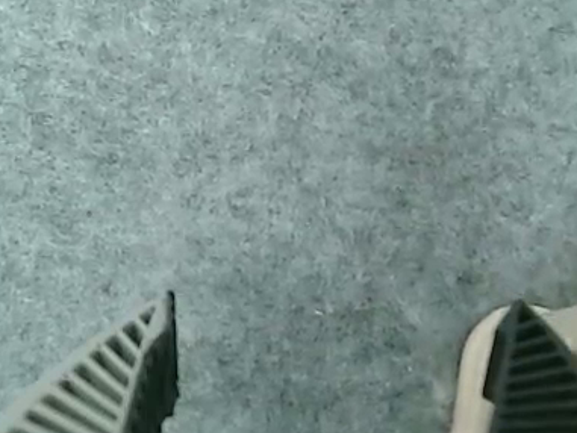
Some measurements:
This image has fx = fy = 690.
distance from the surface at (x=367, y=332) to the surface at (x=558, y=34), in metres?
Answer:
Roughly 0.115 metres in a straight line.
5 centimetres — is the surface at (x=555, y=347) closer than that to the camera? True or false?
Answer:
False.
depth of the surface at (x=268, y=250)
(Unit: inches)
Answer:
Maybe 7.6 inches.
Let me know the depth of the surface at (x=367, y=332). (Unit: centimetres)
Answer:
Estimated at 19.6 centimetres.
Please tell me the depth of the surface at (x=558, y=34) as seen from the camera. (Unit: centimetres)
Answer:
Its depth is about 22.7 centimetres.
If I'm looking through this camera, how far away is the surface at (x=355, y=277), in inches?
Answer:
That's 7.8 inches.
